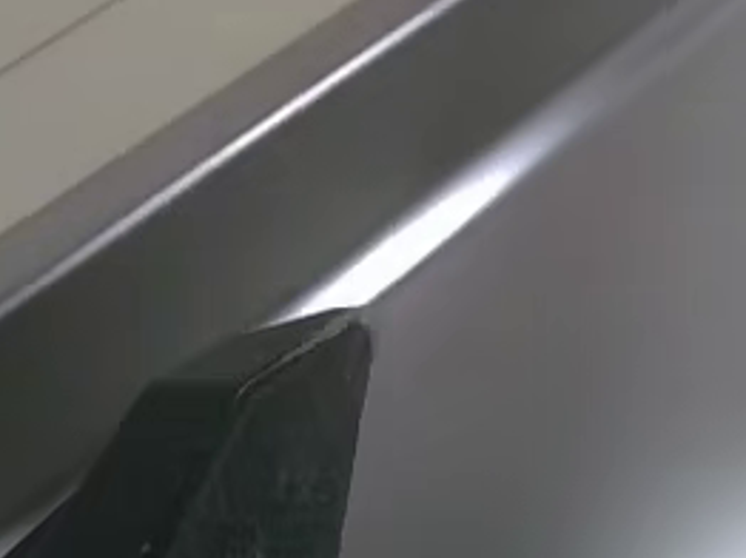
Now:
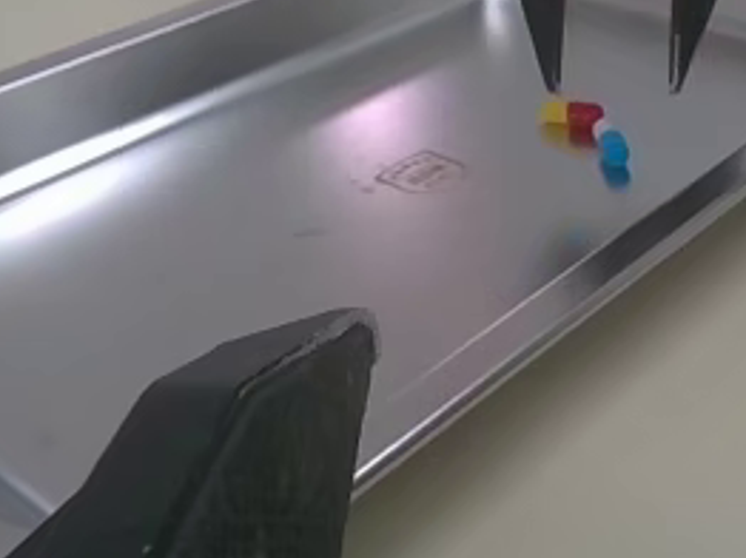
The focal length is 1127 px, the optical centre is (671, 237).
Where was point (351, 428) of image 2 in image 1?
on the gripper
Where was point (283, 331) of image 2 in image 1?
on the gripper
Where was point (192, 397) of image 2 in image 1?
on the gripper
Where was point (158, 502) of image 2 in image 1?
on the gripper
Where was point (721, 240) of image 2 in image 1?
out of view
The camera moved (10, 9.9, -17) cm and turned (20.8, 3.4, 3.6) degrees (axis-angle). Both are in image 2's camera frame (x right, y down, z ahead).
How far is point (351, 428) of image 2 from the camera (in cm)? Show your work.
In image 1: it moves with the camera, so can't triangulate
Depth by eye ≈ 9.6 cm
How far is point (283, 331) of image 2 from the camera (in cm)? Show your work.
In image 1: it moves with the camera, so can't triangulate
Depth by eye ≈ 9.2 cm
